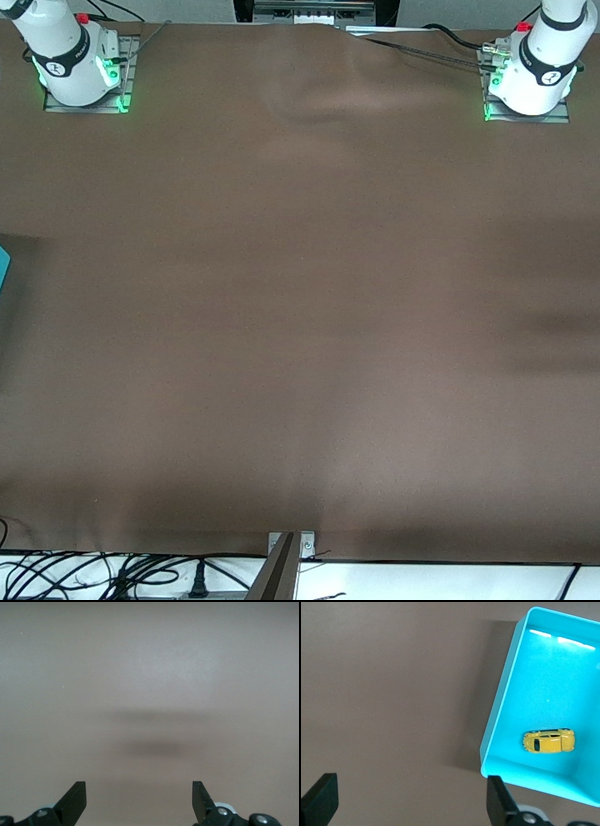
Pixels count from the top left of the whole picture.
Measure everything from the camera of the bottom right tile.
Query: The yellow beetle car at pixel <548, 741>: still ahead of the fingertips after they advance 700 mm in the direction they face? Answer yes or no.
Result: no
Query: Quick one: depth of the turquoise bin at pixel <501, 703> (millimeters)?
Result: 460
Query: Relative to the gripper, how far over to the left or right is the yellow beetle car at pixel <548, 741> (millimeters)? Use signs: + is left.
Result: -256
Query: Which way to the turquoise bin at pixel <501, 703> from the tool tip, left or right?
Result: right
